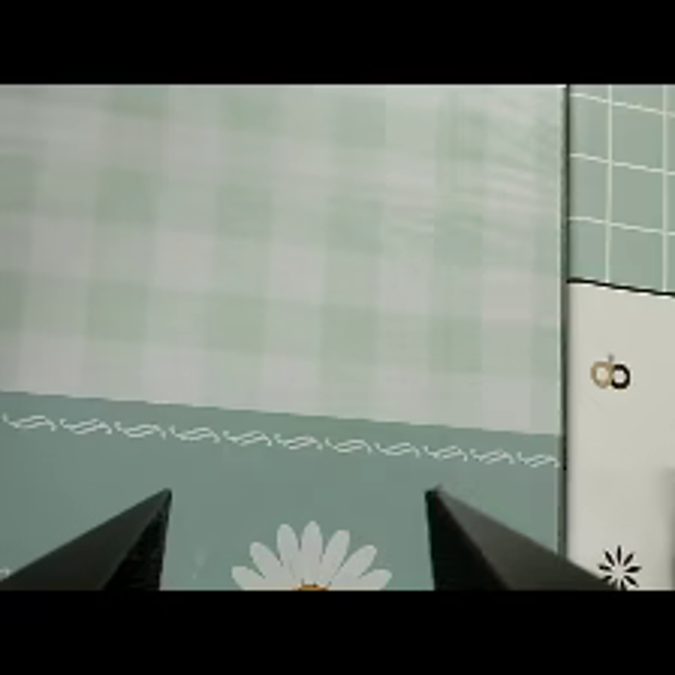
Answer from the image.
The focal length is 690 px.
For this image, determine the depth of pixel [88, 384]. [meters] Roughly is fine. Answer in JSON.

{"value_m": 0.47}

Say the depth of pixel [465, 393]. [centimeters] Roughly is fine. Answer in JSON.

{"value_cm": 52}

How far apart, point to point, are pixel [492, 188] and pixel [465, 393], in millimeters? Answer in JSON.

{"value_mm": 167}

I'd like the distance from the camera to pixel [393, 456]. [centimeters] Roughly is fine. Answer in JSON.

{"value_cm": 50}

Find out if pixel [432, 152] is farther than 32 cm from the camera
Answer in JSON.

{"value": true}

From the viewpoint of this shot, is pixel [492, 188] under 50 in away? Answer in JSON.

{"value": true}

